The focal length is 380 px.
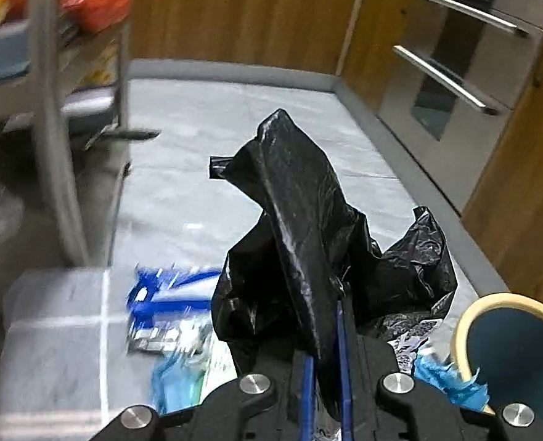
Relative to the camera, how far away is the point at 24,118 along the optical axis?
74.2 centimetres

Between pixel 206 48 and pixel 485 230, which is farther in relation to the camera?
pixel 206 48

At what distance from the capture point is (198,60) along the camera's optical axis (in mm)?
1550

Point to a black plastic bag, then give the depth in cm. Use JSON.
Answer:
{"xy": [307, 236], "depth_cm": 10.2}

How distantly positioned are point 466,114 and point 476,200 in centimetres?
22.7

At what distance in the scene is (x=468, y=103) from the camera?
794 mm

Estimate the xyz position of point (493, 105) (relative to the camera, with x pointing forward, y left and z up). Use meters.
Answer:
(0.754, -0.518, 0.279)

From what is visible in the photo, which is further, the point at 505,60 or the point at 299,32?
the point at 299,32

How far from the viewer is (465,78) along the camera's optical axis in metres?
0.848

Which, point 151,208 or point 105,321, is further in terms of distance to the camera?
point 151,208

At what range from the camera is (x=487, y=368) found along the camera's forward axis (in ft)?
1.740

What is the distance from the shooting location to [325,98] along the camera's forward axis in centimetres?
169.7

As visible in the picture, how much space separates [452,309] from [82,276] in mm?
756

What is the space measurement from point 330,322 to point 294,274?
1.6cm

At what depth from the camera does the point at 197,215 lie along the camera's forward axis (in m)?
0.916

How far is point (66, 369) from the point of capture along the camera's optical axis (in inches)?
13.24

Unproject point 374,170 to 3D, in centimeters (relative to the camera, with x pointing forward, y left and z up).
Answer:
(123.5, -34.5, 17.1)

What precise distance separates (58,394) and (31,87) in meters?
0.303
